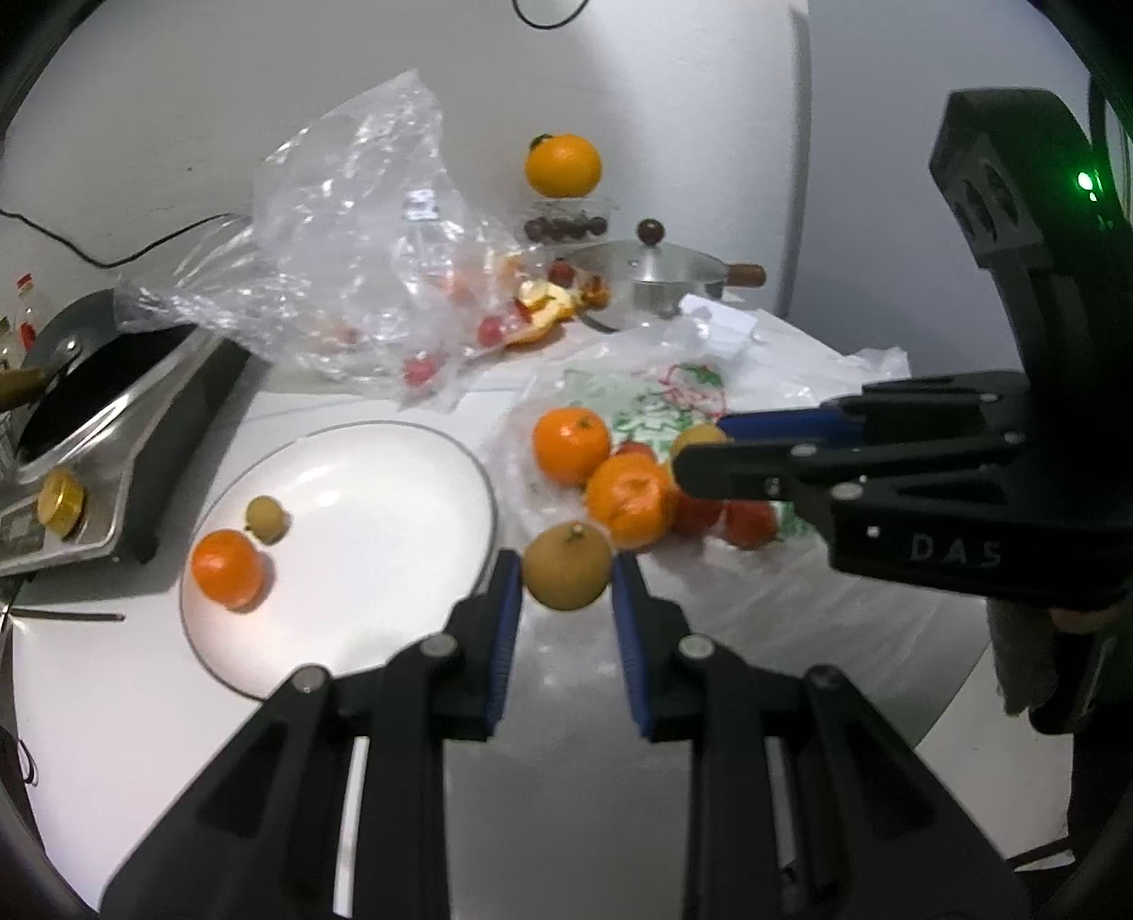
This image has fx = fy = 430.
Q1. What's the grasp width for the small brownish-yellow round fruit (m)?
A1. Somewhere near 0.029 m.

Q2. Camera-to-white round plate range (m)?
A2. 0.232 m from the camera.

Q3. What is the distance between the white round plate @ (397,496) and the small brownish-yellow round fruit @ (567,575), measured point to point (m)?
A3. Straight line: 0.153 m.

